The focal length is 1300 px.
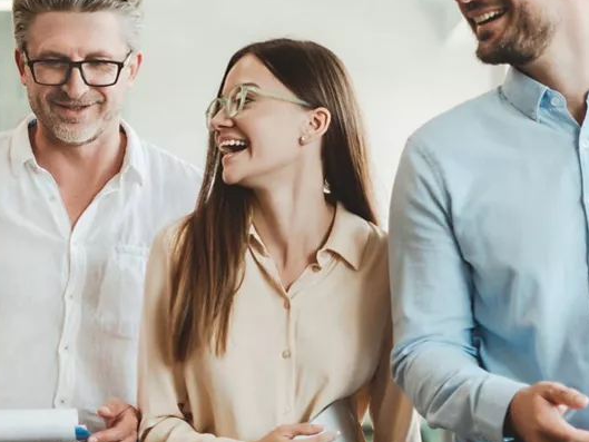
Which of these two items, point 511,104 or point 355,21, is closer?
point 511,104

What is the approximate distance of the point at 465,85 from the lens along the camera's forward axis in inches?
459

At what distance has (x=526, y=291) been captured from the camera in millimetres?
1763

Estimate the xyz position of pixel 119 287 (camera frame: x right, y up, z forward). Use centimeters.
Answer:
(-31, -12, 230)

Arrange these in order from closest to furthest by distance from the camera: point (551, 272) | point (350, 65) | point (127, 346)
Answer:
1. point (551, 272)
2. point (127, 346)
3. point (350, 65)

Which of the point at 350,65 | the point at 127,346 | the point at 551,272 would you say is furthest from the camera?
the point at 350,65

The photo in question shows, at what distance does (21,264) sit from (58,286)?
0.08 meters

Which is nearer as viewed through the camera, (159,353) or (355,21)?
(159,353)

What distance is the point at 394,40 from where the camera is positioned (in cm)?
1150

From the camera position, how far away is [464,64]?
11.6m

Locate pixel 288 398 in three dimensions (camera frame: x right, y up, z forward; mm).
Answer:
(-9, -259, 1923)

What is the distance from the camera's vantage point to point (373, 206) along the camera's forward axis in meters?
2.09

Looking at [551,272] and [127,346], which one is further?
[127,346]

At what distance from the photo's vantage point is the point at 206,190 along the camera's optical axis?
81.3 inches

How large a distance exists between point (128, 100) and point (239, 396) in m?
9.02

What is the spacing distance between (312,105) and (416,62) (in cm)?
964

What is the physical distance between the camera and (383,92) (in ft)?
37.6

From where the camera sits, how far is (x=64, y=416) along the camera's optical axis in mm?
1937

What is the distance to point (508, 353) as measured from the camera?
5.94 feet

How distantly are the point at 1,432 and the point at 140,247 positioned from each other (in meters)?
0.51

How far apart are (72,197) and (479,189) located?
845 millimetres

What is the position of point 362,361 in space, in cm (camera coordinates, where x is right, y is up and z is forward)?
(10, -21, 196)

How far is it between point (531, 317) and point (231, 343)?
430 mm
